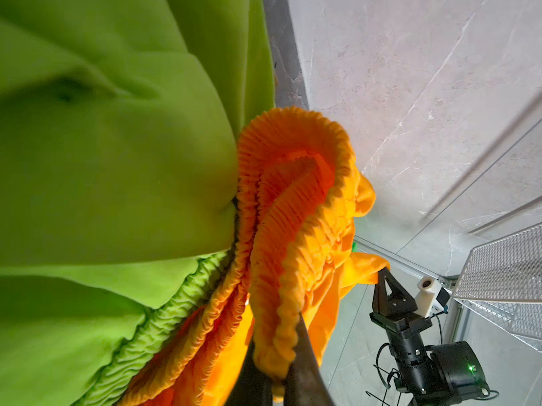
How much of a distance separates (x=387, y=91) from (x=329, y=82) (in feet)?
0.223

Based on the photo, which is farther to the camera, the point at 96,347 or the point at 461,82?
the point at 461,82

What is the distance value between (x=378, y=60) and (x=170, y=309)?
0.261m

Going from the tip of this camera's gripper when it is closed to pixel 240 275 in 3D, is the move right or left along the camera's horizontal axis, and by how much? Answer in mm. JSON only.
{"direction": "left", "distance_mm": 19}

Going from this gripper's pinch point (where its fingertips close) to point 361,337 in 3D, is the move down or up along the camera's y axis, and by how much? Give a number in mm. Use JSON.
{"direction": "down", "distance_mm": 393}

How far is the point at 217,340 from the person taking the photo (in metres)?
0.123

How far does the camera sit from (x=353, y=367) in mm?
786

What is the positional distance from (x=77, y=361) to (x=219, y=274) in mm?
57

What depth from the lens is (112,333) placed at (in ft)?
0.297

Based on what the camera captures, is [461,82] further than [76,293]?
Yes

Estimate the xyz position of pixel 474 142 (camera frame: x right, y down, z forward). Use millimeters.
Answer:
(231, -64, 246)

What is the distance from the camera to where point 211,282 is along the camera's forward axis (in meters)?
0.119

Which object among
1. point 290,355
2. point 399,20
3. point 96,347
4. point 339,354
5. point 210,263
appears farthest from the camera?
point 339,354

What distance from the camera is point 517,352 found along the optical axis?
668 mm

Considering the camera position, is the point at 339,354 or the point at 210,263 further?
the point at 339,354

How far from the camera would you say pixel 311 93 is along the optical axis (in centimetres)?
30.6

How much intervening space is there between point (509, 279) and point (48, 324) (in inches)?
16.86

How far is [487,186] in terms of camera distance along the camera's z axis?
29.3 centimetres

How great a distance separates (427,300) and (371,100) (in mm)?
376

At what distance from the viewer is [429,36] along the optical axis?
18.0 centimetres

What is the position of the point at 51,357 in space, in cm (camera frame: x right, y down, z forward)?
(-6.7, 4.4, 7.4)

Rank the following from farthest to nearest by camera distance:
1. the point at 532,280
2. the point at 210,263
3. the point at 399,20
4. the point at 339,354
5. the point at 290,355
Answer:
1. the point at 339,354
2. the point at 532,280
3. the point at 399,20
4. the point at 210,263
5. the point at 290,355

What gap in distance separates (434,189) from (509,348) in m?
0.705

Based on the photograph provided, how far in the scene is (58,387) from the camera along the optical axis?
81 millimetres

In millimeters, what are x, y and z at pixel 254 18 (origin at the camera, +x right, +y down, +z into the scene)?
(-8, -86, 111)

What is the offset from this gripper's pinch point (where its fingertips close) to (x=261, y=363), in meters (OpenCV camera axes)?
(-0.006, -0.007, -0.033)

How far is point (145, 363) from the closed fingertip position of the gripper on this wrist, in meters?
0.049
